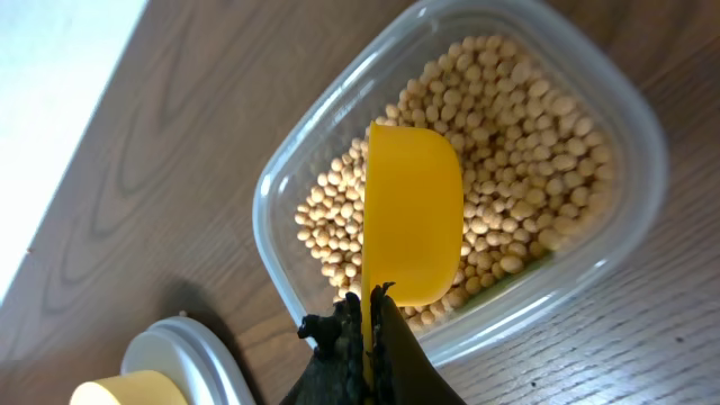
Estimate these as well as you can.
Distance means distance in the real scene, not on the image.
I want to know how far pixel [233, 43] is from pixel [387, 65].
7.6 in

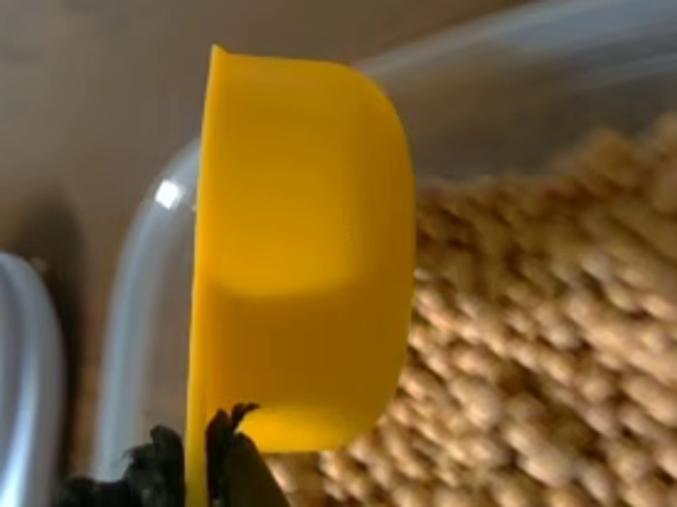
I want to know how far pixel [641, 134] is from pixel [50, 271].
12.1 in

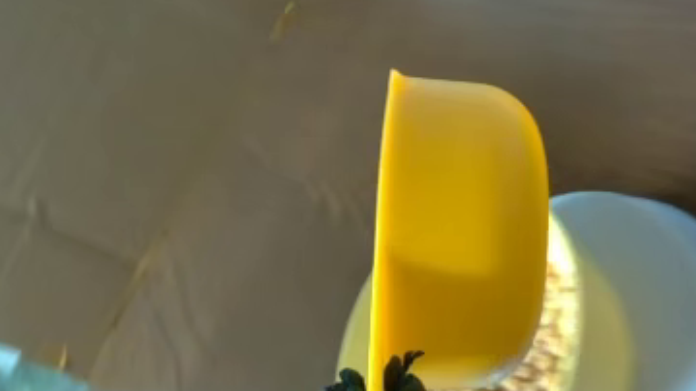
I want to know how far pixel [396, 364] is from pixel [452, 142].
1.6 in

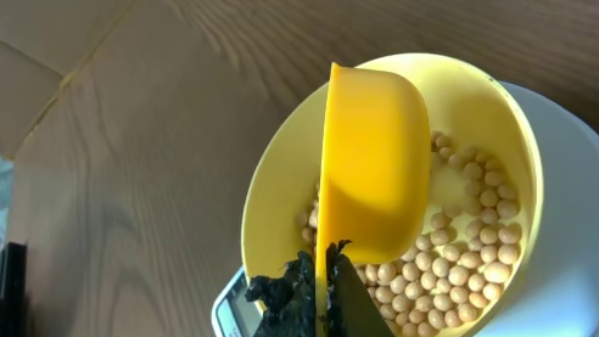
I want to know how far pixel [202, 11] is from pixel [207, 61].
4.8 in

